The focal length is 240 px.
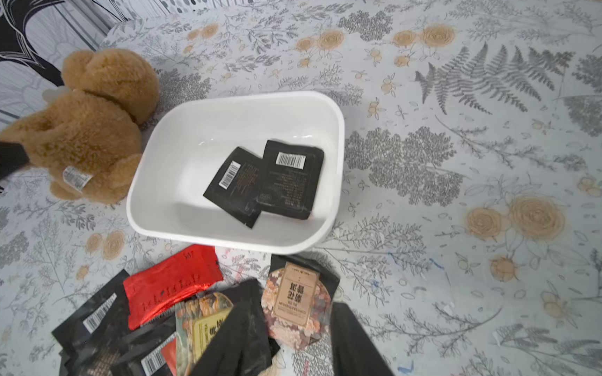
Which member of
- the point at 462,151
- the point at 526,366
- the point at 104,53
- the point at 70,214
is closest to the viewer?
the point at 526,366

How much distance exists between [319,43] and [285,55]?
0.185ft

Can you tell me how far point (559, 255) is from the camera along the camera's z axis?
0.691ft

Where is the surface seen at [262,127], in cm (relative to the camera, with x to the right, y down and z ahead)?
(-5.1, -7.5, 31.0)

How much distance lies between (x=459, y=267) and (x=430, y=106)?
0.17m

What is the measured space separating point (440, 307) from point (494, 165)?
5.63 inches

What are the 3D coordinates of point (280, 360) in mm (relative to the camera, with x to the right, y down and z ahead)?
(-20, 156, 230)

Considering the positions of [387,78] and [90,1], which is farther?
[90,1]

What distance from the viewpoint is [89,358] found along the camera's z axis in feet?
0.76

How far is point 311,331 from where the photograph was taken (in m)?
0.23

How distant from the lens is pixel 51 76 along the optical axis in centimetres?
52.6

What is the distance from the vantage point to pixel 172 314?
0.25 metres

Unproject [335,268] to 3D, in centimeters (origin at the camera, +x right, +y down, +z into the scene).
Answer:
(3.5, 7.8, 24.8)

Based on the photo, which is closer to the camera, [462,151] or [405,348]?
[405,348]

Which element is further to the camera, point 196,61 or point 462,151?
point 196,61

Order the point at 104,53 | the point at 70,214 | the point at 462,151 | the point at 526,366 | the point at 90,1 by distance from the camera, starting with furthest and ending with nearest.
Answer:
the point at 90,1
the point at 70,214
the point at 104,53
the point at 462,151
the point at 526,366

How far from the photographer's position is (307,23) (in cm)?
39.2

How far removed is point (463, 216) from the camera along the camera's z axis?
237 millimetres

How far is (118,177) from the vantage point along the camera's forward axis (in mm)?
289

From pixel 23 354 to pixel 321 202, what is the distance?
1.432 feet

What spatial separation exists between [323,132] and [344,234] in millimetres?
116

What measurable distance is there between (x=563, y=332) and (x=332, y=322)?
22.1 centimetres

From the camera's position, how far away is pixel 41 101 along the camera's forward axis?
1.696ft
